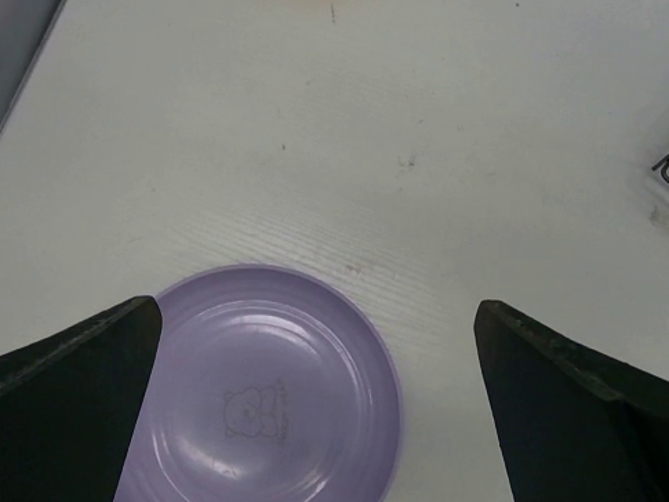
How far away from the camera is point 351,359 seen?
364 mm

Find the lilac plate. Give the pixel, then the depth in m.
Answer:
(254, 418), 0.360 m

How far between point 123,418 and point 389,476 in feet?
0.84

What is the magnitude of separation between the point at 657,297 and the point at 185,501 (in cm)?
35.9

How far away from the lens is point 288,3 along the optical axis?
1.364 feet

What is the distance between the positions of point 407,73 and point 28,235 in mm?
301

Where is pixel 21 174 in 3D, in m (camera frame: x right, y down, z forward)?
(-0.225, -0.055, 0.385)

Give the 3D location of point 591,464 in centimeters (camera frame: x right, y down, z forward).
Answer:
(4.0, 3.3, 8.4)

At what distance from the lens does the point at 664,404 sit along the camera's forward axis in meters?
0.07

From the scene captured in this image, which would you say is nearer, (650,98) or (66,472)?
(66,472)

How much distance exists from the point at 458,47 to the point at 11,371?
40.0 centimetres

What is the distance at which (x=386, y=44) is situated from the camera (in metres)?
0.41

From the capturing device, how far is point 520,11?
0.42m

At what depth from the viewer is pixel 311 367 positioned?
0.37 meters

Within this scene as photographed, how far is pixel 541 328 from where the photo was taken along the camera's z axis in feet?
0.38

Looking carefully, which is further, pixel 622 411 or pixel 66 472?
pixel 66 472

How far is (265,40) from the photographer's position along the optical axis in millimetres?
410
